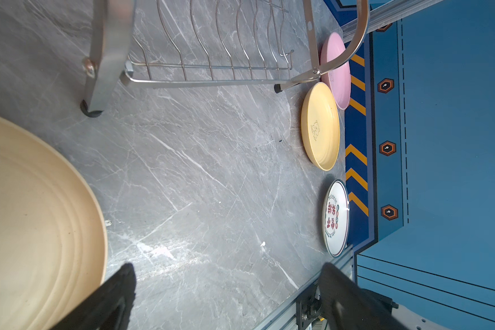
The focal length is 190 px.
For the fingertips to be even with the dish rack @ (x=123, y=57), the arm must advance 1.6 inches.
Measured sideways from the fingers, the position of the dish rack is 1.9 inches left.
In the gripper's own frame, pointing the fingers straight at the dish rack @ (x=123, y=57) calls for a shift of 1.9 inches left and 3.6 inches up.
